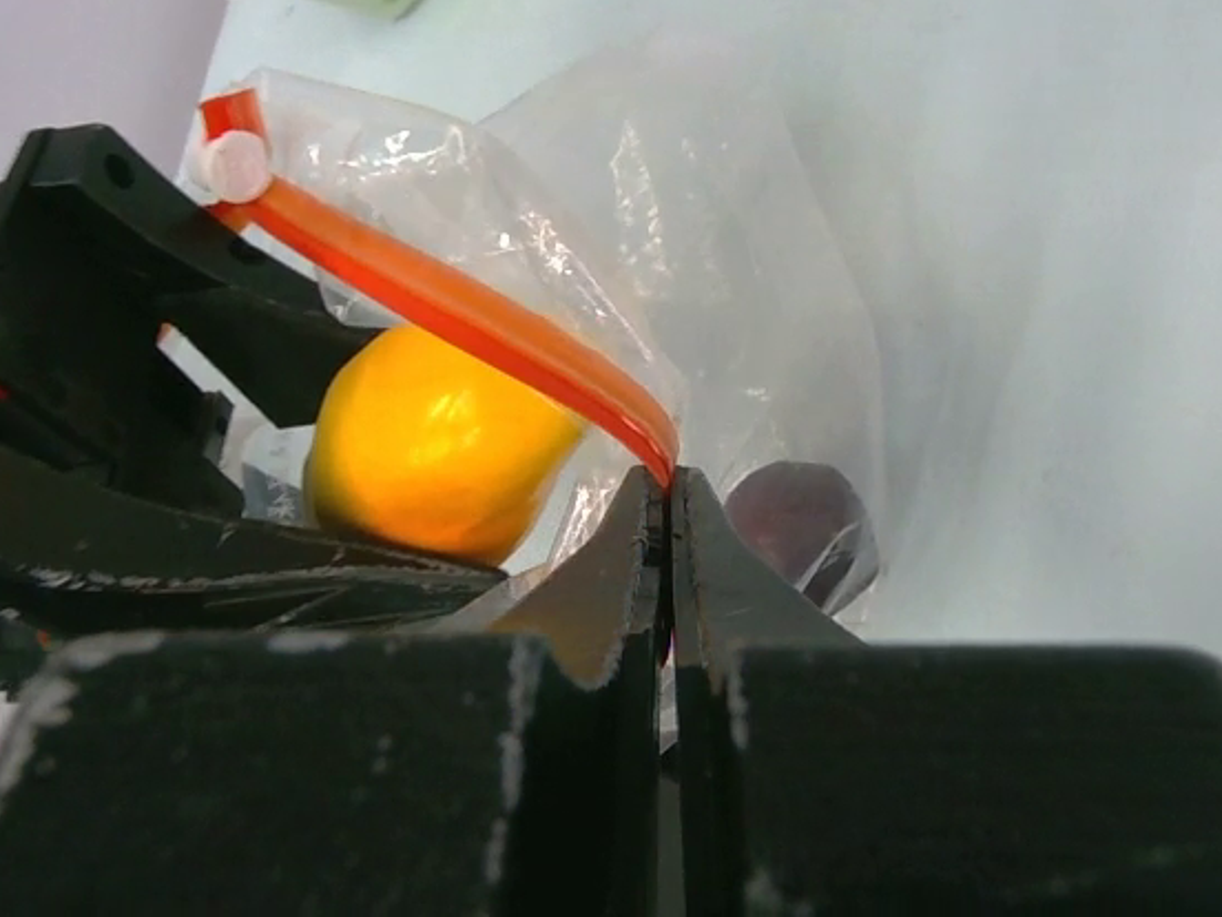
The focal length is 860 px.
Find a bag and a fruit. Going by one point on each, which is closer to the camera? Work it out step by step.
Bag: pixel (711, 209), depth ≈ 38.7 cm
Fruit: pixel (435, 441), depth ≈ 19.1 cm
Depths: 19.1 < 38.7
Answer: fruit
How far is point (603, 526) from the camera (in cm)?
11.3
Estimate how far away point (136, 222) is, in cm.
19.0
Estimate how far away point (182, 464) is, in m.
0.210
